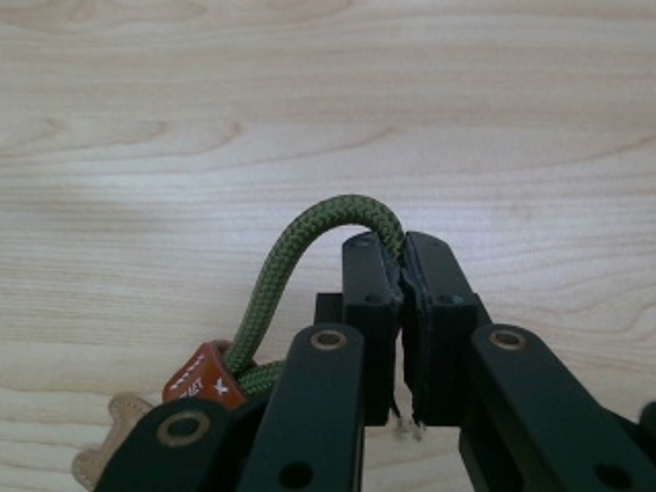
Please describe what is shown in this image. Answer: A black two-fingered gripper holds a looped green braided cord, which has a reddish-brown tag and a tan piece attached, above a light surface with a wood-grain pattern.
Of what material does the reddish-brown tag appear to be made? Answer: The reddish-brown tag appears to be made of leather.
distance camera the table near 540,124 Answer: 18.2 cm
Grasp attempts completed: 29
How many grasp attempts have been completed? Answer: A total of 29 grasp attempts have been completed.
